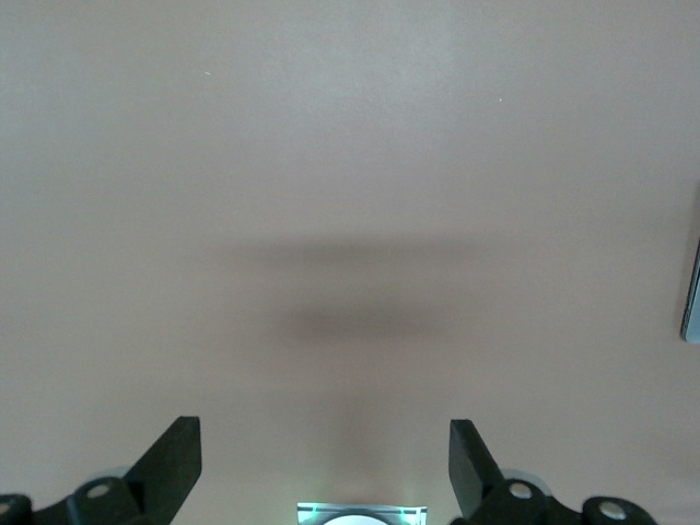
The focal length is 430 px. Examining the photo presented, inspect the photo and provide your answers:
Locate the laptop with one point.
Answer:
[691,294]

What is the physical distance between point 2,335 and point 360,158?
1.761 ft

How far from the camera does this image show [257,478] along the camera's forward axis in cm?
62.1

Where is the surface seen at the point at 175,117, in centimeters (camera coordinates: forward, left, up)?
(48.6, 20.5, 17.3)

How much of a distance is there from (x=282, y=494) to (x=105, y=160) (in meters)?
0.520

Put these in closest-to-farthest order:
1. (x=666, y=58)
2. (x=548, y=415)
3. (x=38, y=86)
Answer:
1. (x=666, y=58)
2. (x=38, y=86)
3. (x=548, y=415)

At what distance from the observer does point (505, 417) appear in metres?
0.577

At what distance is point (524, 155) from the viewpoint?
0.484 metres

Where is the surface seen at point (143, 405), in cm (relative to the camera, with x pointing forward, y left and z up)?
(59.3, 29.5, -19.4)

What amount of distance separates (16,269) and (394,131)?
51.1cm

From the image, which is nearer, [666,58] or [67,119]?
[666,58]

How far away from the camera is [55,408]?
600mm

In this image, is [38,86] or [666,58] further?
[38,86]

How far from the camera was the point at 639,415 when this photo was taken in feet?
1.869

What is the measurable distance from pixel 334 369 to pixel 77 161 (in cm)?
40.8

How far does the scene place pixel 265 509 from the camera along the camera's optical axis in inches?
25.02

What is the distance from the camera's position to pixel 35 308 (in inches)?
21.98

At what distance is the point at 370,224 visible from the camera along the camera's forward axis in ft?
1.680
